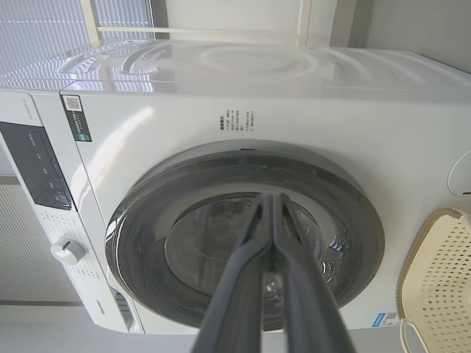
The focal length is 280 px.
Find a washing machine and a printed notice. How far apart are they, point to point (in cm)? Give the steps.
Washing machine: at (154, 129), depth ≈ 36.5 cm
Printed notice: at (234, 118), depth ≈ 36.2 cm
Gap across the image ≈ 10.8 cm
Depth gap = 36.5 − 36.2 = 0.3 cm
Straight-line distance = √(gap across the image² + depth gap²) = √(10.8² + 0.3²) = 10.8 cm
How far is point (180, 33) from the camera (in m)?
0.981
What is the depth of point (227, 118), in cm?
36.1
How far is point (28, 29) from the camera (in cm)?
92.6
